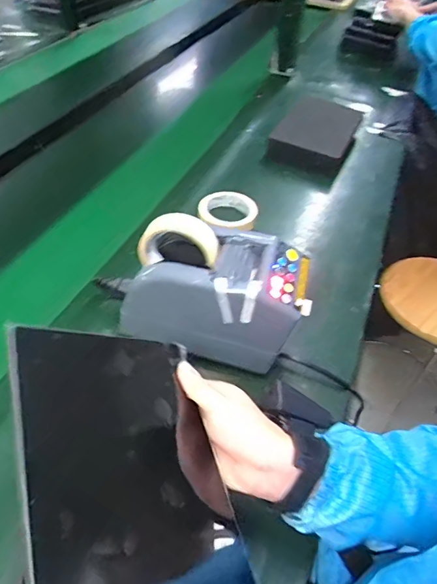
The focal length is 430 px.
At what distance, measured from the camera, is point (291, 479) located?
0.358 meters

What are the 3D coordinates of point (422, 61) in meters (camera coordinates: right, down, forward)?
(0.561, -0.632, 1.173)

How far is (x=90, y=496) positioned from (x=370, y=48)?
4.907ft

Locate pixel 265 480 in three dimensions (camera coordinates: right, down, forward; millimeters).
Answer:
(40, 158, 359)

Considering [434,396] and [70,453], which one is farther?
[434,396]

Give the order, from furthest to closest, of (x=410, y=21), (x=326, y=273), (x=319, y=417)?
(x=410, y=21), (x=326, y=273), (x=319, y=417)

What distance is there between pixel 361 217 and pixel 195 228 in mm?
443

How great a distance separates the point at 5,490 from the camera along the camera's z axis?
0.435 m

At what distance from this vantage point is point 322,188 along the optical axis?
0.871 m

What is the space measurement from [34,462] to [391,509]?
0.359 metres

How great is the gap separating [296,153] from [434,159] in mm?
443

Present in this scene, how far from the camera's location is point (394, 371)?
4.619 ft

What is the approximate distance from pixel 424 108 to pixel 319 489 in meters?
1.199

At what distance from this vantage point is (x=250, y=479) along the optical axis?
0.359 metres

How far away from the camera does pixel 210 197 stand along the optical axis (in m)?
0.773

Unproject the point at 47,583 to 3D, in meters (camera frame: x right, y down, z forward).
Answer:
(-0.168, 0.287, 0.422)

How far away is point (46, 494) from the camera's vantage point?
0.453 meters

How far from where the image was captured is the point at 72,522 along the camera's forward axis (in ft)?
1.498

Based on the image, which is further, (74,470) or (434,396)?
(434,396)

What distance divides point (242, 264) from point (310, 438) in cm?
21.5

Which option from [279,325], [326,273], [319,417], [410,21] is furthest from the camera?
[410,21]

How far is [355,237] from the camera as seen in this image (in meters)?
0.758

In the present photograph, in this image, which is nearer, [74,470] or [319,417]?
[319,417]
